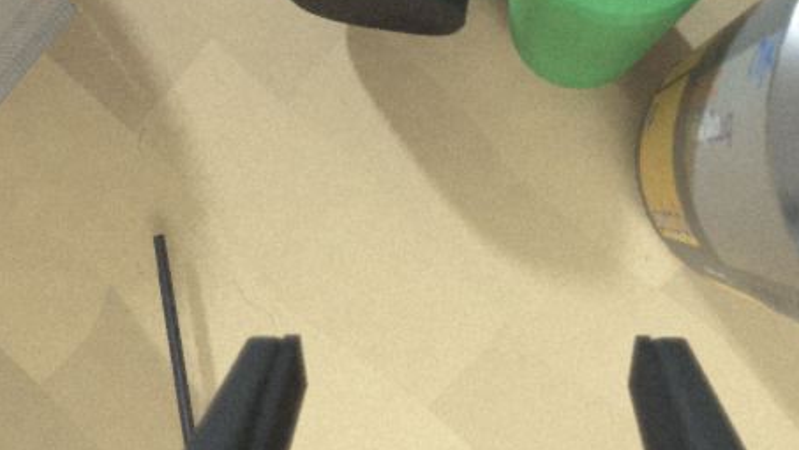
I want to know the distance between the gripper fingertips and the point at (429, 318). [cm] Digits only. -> 10.5
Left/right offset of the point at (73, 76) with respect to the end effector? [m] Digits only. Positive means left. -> 0.115
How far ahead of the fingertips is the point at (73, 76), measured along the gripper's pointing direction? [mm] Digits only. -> 122
